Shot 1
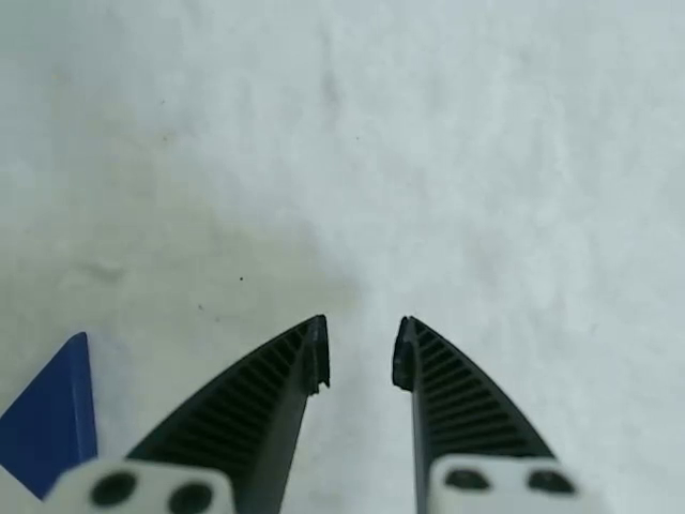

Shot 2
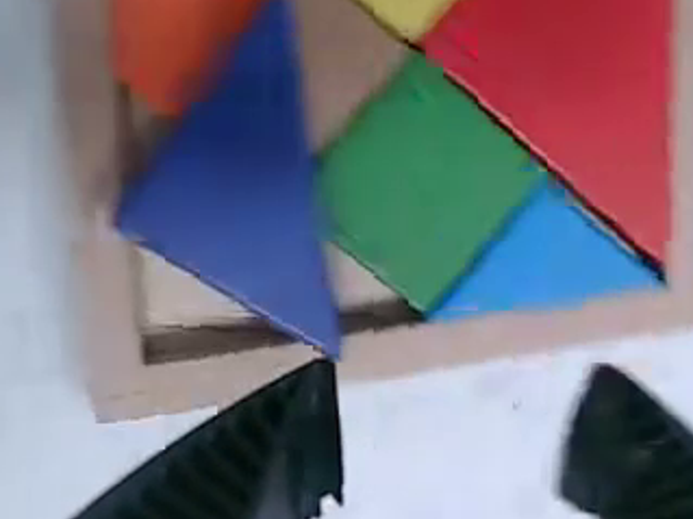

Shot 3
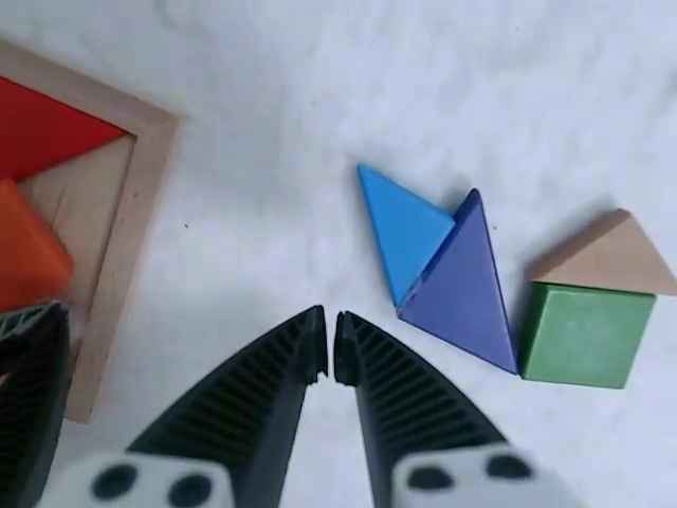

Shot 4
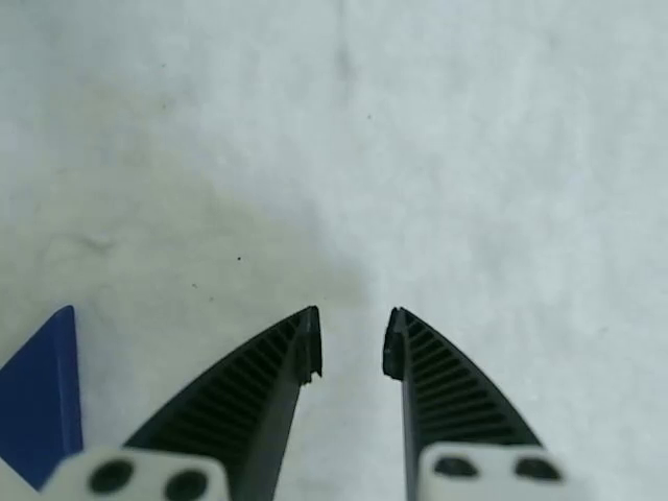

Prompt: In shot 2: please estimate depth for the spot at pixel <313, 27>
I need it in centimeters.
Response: 16.4 centimeters.

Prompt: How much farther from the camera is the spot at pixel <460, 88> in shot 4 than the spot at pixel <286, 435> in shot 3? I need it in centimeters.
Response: 2.2 centimeters.

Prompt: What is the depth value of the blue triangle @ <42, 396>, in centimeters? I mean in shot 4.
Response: 13.5 centimeters.

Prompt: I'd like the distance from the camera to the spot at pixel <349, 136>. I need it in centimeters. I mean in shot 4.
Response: 12.8 centimeters.

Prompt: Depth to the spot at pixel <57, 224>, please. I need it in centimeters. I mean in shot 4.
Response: 13.6 centimeters.

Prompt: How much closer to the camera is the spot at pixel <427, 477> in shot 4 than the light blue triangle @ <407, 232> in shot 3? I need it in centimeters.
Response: 7.2 centimeters.

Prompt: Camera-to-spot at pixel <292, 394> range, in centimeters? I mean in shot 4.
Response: 11.2 centimeters.

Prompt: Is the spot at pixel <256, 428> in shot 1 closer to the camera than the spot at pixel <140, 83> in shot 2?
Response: Yes.

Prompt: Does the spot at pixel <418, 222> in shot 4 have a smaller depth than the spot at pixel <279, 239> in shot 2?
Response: Yes.

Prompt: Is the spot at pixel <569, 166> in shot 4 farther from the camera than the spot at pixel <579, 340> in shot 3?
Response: No.

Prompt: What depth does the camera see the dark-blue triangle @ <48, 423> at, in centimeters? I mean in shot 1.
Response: 14.4 centimeters.

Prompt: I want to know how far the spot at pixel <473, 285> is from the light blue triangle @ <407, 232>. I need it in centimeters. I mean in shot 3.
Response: 2.7 centimeters.

